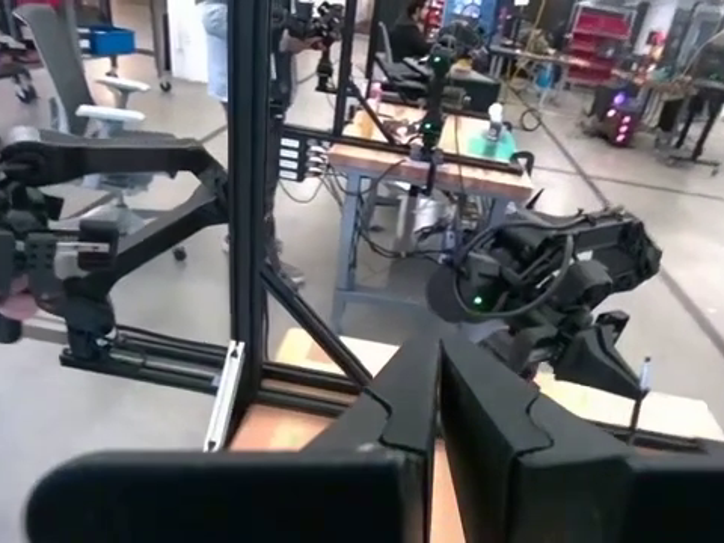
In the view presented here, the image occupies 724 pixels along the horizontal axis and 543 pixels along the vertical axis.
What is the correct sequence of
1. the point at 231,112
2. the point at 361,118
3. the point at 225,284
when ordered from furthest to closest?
the point at 225,284 > the point at 361,118 > the point at 231,112

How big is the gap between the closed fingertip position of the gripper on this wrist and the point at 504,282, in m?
0.440

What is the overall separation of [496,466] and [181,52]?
6.217 meters

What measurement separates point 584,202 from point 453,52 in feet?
9.581

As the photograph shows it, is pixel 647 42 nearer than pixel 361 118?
No

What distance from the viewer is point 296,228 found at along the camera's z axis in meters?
3.098

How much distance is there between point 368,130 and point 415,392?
81.57 inches

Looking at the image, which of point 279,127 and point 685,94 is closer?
point 279,127

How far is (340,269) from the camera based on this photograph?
2051 mm

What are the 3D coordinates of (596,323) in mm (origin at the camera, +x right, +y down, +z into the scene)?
(259, 57, 524)

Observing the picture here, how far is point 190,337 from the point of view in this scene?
2135 mm

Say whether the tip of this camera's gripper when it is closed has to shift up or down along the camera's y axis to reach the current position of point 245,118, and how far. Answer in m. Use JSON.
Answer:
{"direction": "up", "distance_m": 0.182}

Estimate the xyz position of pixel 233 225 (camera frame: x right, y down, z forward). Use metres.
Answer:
(-0.152, -0.055, 0.593)

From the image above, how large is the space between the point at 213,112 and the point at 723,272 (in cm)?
442.9

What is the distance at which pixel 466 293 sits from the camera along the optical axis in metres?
0.514

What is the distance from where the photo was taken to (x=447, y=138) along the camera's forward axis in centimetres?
210.9

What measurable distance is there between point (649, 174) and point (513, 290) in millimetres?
5675

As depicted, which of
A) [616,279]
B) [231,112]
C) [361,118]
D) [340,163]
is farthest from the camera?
[361,118]

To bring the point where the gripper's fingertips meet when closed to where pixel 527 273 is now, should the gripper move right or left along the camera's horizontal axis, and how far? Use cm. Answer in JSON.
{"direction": "right", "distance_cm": 16.1}

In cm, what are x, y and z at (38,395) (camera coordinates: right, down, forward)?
(-112.5, 43.4, 177.7)

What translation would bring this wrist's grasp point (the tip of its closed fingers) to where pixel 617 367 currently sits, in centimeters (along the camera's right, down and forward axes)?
(23.4, 7.6, 35.7)

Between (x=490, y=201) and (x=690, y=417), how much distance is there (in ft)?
4.217

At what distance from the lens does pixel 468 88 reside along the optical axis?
3340 millimetres

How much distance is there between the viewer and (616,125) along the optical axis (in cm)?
594.1

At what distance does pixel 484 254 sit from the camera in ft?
1.796

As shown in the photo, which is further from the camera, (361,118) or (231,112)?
(361,118)

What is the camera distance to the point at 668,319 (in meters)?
2.703
